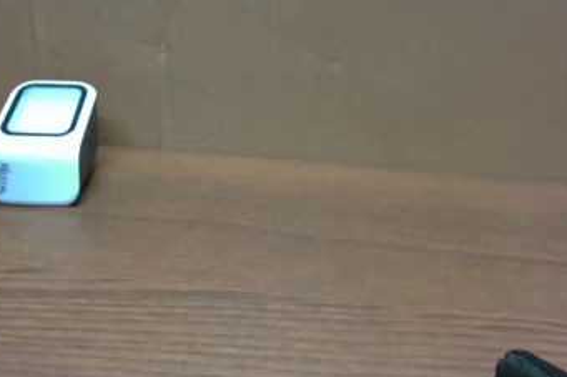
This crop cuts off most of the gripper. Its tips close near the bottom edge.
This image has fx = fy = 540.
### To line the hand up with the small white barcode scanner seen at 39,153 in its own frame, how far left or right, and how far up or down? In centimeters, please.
left 18.3 centimeters / down 11.3 centimeters

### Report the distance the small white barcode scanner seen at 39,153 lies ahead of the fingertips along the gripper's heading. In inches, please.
15.1 inches

